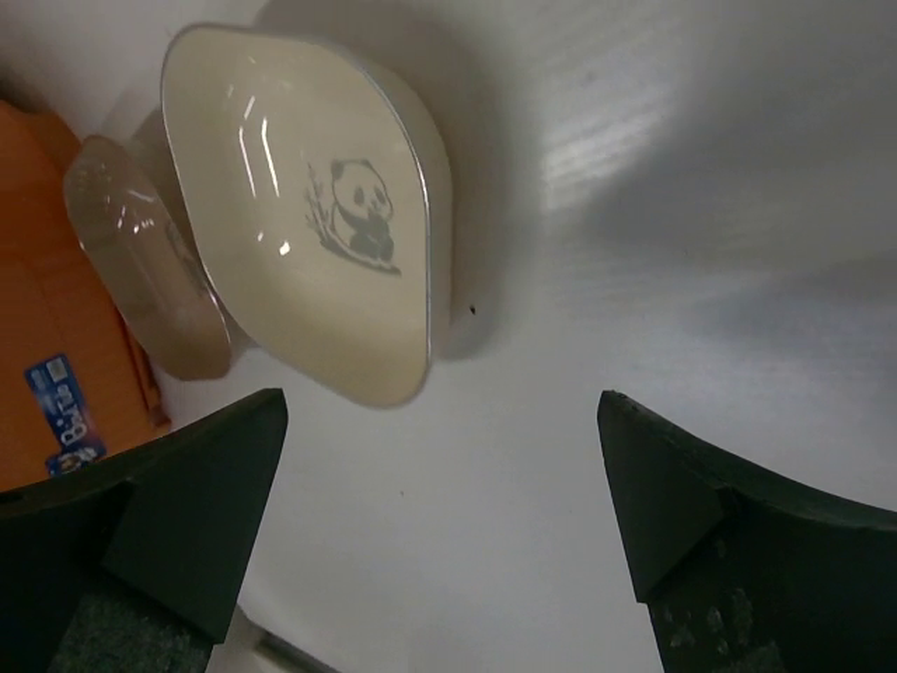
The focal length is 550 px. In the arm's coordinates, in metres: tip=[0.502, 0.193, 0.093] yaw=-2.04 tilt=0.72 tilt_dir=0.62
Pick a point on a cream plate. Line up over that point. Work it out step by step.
Cream plate: pixel (318, 209)
Spot straight below the gripper: (563, 306)
Error right in the image ~ -0.122 m
Error up in the image ~ 0.011 m
Image right, in the arm's axes = (cos(yaw), sin(yaw)) = (cos(-2.04), sin(-2.04)) = (-0.452, -0.892)
Image up, in the arm's axes = (-sin(yaw), cos(yaw)) = (0.892, -0.452)
Move = error right * image right + error up * image up = -0.122 * (-0.452, -0.892) + 0.011 * (0.892, -0.452) = (0.065, 0.104) m
New position = tip + move = (0.502, 0.193) + (0.065, 0.104) = (0.567, 0.297) m
Distance to move = sqrt(0.065**2 + 0.104**2) = 0.123 m
Lined up before moving (within 0.02 m)? 0.123 >= 0.02, so no
